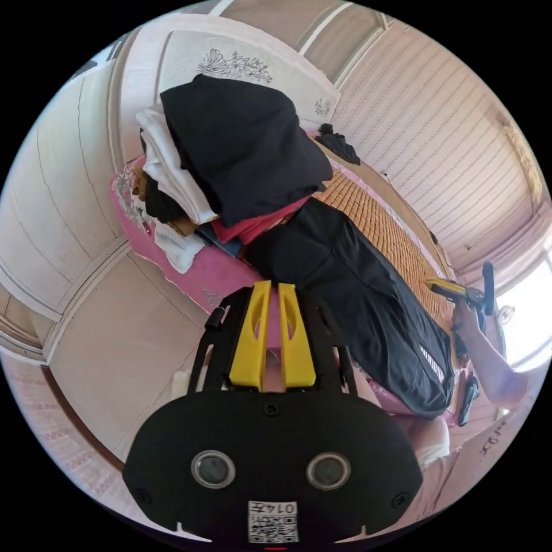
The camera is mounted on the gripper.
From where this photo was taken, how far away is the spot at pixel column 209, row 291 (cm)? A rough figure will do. That's 39 centimetres.
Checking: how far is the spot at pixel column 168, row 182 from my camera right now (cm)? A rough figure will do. About 15 centimetres from the camera.
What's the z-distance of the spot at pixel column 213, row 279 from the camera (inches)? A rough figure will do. The depth is 13 inches.
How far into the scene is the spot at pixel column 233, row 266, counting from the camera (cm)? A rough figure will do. Estimated at 30 centimetres.
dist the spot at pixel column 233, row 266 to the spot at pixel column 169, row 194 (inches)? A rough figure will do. approx 7 inches
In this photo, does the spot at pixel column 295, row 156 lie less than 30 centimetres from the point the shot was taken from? Yes
